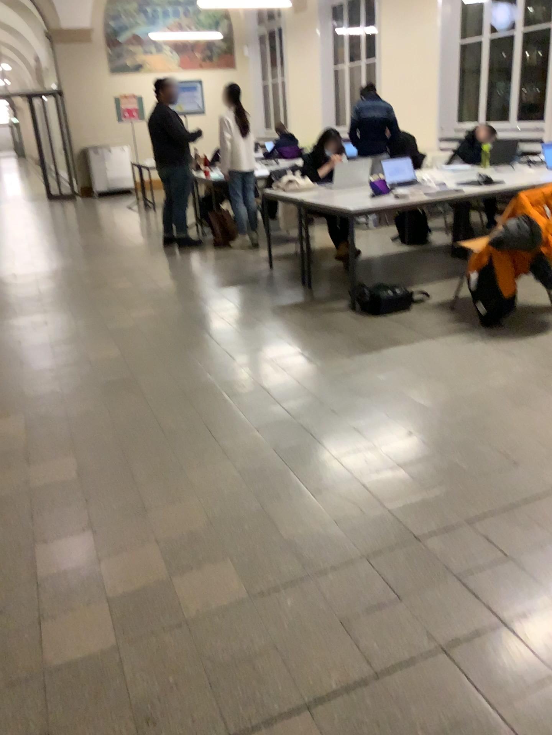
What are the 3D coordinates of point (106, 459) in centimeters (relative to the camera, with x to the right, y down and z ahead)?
(-74, 44, 271)

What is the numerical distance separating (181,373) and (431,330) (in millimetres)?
1627

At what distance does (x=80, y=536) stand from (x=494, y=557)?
1.42 metres

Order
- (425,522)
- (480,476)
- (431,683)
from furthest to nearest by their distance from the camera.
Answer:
1. (480,476)
2. (425,522)
3. (431,683)

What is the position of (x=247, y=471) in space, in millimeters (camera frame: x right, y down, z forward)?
(-113, 460, 2527)

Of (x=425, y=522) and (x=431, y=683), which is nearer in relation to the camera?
(x=431, y=683)

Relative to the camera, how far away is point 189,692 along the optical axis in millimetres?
1573

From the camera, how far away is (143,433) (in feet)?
9.55

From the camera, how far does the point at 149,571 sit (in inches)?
79.0

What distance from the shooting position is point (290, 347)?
384cm

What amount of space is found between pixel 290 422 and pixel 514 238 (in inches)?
74.4

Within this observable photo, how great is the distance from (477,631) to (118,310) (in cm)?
386

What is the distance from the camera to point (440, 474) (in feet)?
7.90

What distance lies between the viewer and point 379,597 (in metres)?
1.83

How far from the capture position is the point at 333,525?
2.16m

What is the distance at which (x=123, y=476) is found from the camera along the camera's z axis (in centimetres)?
256

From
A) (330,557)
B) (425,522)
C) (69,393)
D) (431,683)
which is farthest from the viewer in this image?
(69,393)

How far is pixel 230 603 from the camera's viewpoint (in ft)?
6.07

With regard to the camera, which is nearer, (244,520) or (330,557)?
(330,557)

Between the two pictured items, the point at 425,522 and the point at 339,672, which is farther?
the point at 425,522

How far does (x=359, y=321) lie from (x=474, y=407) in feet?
4.74

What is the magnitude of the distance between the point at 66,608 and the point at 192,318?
287 centimetres

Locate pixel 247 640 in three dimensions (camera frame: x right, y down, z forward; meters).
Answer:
(-0.08, 0.79, 1.71)
